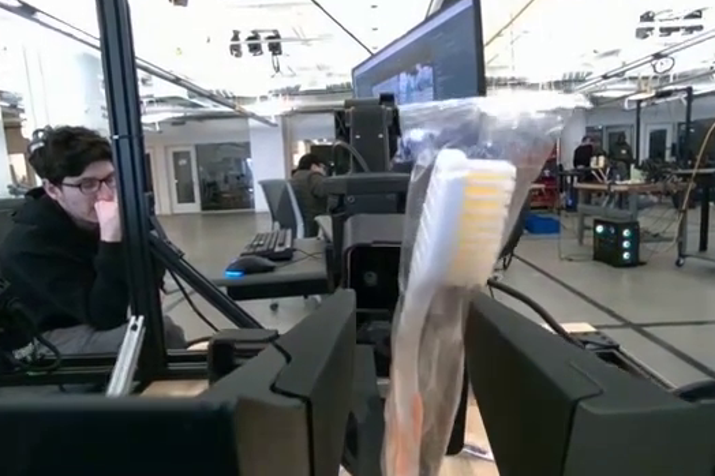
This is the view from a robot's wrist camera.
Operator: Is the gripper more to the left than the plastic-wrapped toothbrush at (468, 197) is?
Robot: yes
